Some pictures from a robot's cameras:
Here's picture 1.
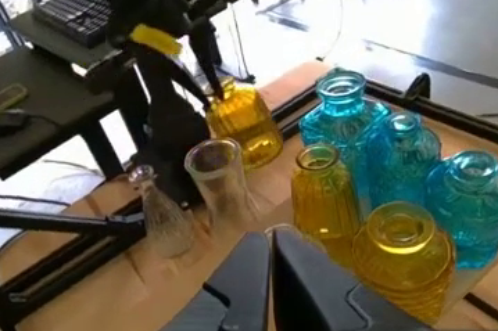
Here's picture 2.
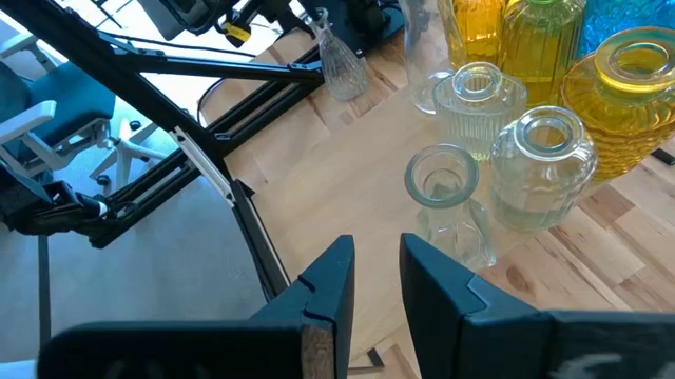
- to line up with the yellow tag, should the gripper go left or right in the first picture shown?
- Left.
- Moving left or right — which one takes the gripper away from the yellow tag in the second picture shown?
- Right.
